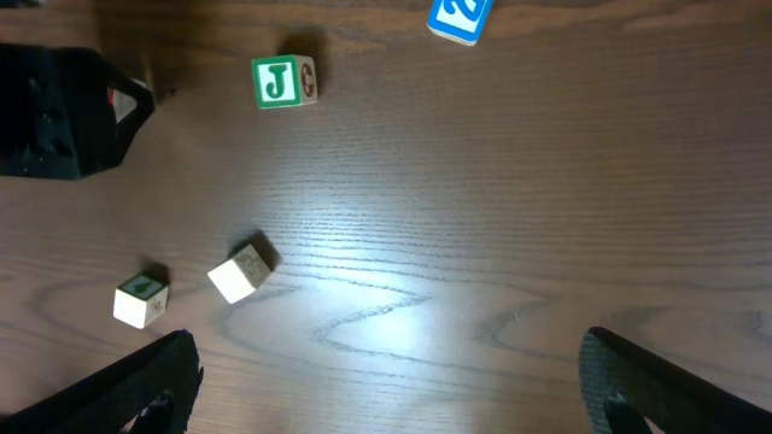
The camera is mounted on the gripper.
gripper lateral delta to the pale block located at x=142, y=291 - left: 20.5 cm
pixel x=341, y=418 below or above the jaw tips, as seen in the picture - below
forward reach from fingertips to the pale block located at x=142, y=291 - 20.1 cm
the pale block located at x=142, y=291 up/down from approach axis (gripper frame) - down: 12.5 cm
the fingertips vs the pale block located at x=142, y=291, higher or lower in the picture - lower
